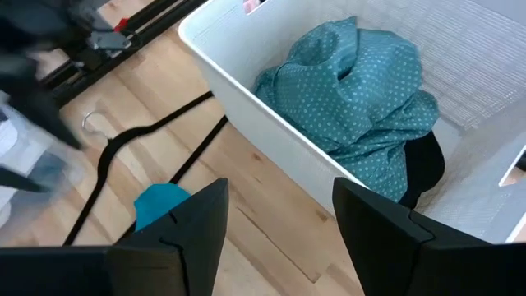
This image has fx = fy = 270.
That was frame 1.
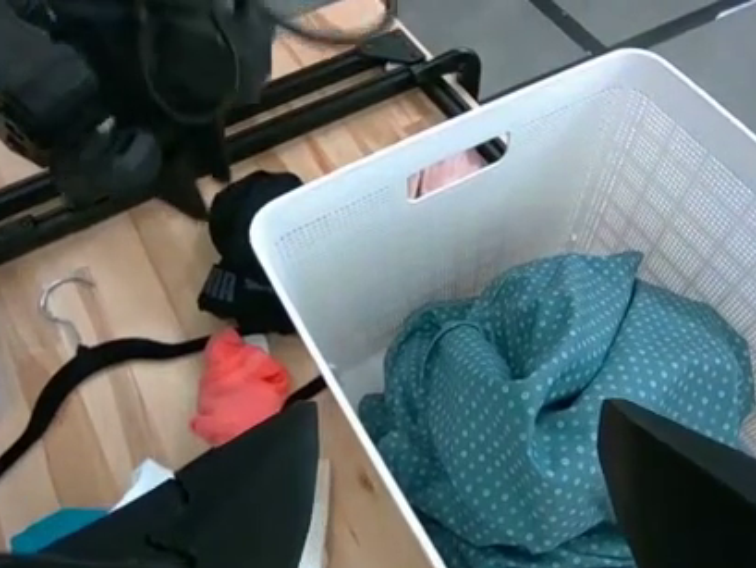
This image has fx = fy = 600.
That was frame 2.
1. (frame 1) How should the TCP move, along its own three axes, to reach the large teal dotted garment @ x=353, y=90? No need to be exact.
right by 8 centimetres; up by 1 centimetre; forward by 18 centimetres
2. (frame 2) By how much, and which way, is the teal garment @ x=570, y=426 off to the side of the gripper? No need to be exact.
right by 6 centimetres
